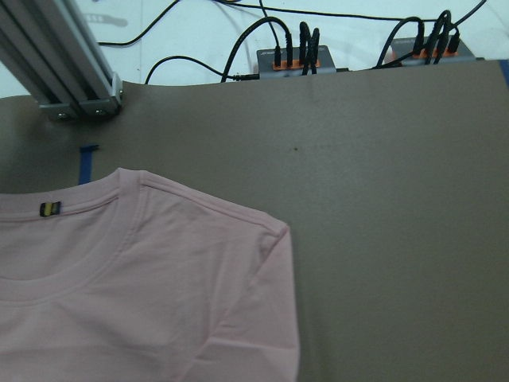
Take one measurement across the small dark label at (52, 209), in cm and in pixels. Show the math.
Real size ≈ 1.7 cm
Opposite edges: (40, 209), (60, 209)
Size in pixels = 60 - 40 = 20 px
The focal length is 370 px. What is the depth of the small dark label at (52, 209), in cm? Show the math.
Distance from the camera = focal length * real size / size in pixels = 370 * 1.7 / 20 = 31.4 cm
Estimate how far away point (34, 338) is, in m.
0.27
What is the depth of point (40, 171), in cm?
32.2
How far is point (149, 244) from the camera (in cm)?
29.9
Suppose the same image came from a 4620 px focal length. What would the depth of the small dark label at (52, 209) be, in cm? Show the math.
Distance from the camera = focal length * real size / size in pixels = 4620 * 1.7 / 20 = 392.7 cm
